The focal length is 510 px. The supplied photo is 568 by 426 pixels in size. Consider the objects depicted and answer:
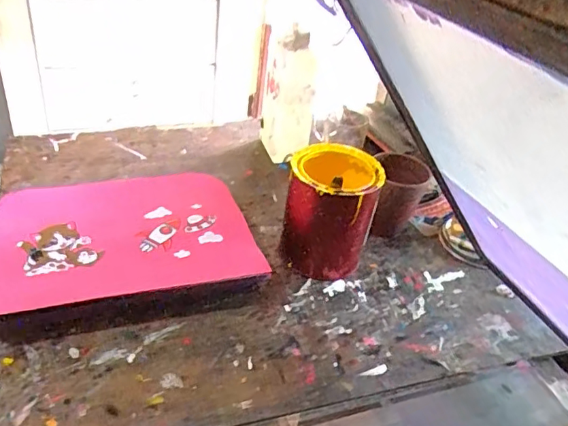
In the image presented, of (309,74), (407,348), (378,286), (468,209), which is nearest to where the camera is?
(468,209)

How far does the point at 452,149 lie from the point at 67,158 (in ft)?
1.958

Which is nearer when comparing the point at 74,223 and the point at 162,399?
the point at 162,399

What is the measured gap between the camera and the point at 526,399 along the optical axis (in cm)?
54.9

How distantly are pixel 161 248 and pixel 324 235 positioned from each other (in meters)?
0.195

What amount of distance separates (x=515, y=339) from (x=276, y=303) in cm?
27.8

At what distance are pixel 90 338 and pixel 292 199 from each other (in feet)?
0.919

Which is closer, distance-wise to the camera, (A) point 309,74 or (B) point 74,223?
(B) point 74,223

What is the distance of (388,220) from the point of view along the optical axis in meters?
0.703

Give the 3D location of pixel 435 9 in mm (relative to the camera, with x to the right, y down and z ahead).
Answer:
(62, -84, 216)

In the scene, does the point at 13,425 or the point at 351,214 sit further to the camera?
the point at 351,214

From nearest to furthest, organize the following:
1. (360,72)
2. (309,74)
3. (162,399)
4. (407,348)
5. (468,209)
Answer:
(468,209), (162,399), (407,348), (309,74), (360,72)

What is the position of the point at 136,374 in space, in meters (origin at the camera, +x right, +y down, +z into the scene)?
(-0.151, 0.165, 0.511)

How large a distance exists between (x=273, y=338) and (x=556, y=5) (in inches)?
18.57

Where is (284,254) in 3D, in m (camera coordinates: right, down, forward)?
(0.000, 0.054, 0.672)

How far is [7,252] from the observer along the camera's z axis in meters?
0.545

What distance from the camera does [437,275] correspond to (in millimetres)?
678

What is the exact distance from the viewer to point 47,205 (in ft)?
2.016

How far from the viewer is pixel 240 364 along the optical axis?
53.5 centimetres

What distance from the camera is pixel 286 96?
0.799 meters

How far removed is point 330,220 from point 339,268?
0.080m

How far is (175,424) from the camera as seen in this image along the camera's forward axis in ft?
1.570

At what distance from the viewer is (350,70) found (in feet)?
2.923
